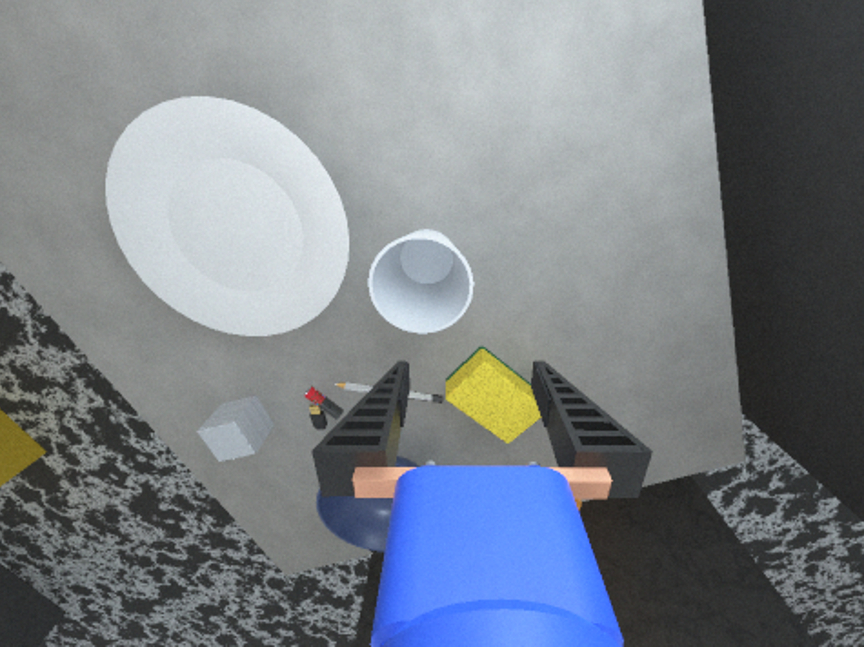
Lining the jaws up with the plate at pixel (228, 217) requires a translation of 0.231m left and 0.040m up.
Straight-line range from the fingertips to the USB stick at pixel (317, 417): 0.327m.
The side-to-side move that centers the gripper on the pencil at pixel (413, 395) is 0.053m left.
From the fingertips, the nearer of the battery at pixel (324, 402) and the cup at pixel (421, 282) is the cup.
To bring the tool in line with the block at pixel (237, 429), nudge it left.
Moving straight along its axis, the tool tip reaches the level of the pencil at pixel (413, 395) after 0.189m.
